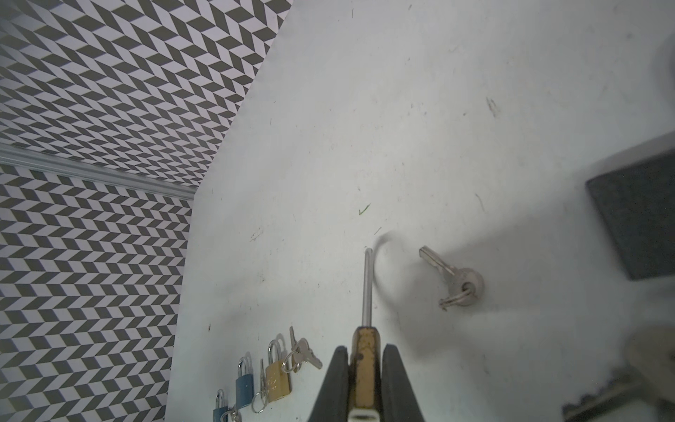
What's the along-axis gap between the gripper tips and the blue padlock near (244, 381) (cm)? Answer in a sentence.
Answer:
The blue padlock near (244, 381) lies ahead of the gripper tips, along the gripper axis, by 8.3 centimeters.
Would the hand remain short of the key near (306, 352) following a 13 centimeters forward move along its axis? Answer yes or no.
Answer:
No
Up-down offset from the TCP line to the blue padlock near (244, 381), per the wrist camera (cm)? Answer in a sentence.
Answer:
In tool coordinates, the vertical delta from the gripper's pointing axis to the blue padlock near (244, 381) is 15.0 centimeters down.
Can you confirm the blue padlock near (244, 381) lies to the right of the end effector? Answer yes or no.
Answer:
No
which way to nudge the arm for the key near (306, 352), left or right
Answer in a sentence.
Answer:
Relative to the gripper, the key near (306, 352) is on the left.
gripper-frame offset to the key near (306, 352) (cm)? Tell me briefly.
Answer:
Go 4.2 centimeters left, 7.3 centimeters down and 5.6 centimeters forward.
